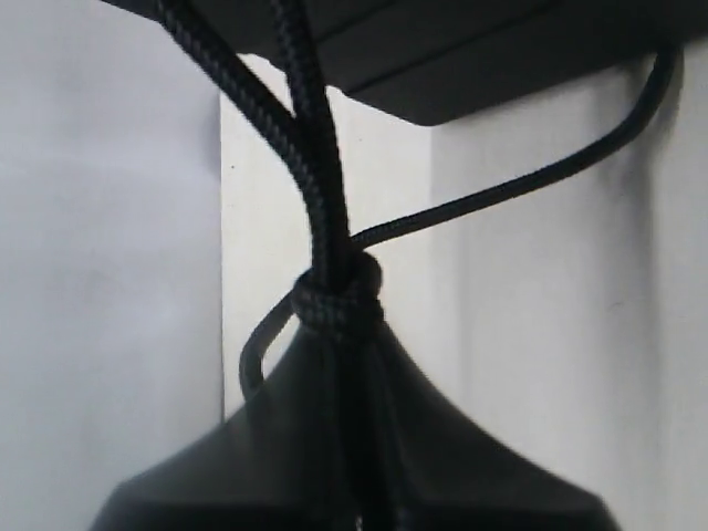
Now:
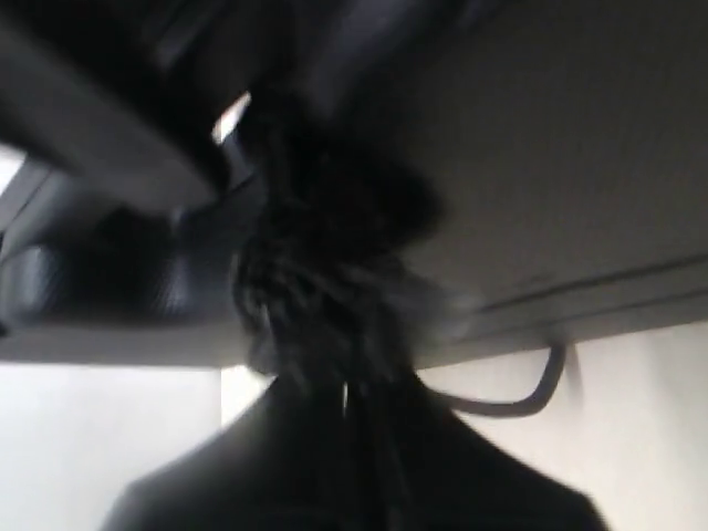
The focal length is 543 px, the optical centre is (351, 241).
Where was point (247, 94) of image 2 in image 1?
out of view
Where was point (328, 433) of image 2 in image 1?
on the gripper
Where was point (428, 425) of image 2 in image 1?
on the gripper
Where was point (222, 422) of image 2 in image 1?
[219, 229]
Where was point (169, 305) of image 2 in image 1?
out of view
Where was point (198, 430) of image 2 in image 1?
[193, 234]
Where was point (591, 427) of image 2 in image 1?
[693, 147]
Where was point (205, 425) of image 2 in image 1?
[200, 229]
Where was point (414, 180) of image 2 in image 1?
out of view
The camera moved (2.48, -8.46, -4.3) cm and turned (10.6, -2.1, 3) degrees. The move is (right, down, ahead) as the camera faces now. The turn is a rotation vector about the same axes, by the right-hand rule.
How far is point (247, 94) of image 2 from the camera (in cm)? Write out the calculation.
In image 1: out of view, so can't triangulate
Depth ≈ 8.8 cm
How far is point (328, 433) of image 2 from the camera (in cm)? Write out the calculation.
In image 1: it moves with the camera, so can't triangulate
Depth ≈ 7.1 cm
